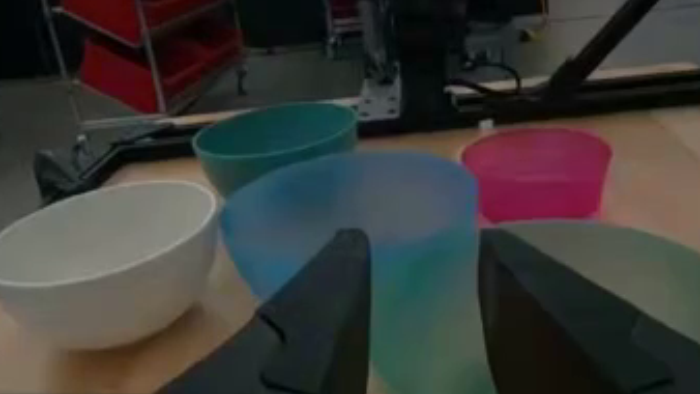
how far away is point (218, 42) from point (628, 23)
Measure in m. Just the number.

3.177

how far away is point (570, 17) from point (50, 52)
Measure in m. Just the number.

3.637

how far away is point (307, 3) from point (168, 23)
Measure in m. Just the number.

1.303

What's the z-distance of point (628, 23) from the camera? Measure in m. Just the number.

0.699

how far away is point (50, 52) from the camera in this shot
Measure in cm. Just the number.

470.8

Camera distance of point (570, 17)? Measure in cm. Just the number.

447.9

